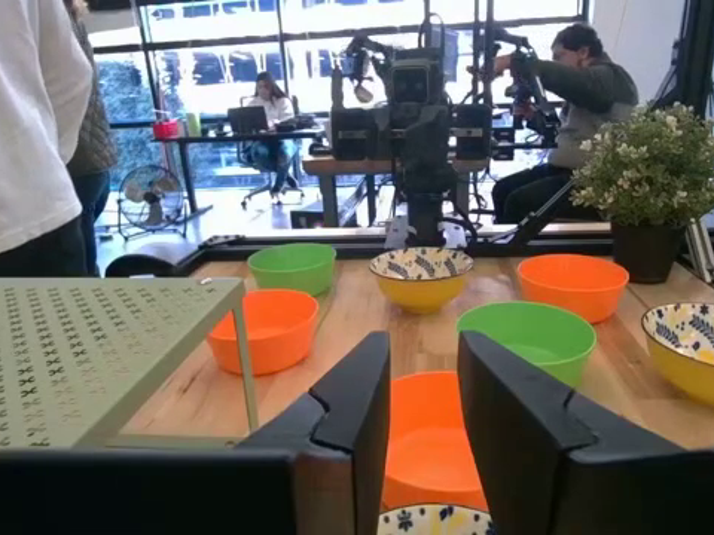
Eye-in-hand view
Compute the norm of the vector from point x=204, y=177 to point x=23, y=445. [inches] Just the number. 164.5
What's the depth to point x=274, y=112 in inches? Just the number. 147.5
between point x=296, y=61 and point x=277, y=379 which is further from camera point x=296, y=61
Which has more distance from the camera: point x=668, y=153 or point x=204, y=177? point x=204, y=177
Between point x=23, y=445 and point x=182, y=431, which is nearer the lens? point x=23, y=445
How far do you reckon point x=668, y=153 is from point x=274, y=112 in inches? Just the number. 139.5
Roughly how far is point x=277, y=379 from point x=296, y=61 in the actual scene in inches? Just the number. 141.6
